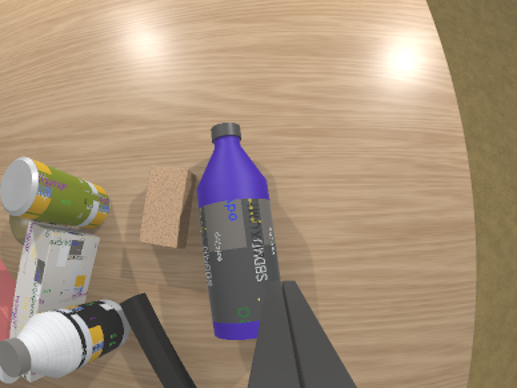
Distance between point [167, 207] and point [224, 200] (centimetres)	7.4 centimeters
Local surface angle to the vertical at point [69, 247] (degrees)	0 degrees
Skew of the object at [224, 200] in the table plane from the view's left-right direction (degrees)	82 degrees
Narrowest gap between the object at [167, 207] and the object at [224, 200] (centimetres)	1.4 centimeters
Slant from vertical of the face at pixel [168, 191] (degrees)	90 degrees
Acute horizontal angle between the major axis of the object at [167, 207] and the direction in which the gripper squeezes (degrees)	83 degrees
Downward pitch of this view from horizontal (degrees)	79 degrees
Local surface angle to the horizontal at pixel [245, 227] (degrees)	20 degrees
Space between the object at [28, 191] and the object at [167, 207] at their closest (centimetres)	5.9 centimeters
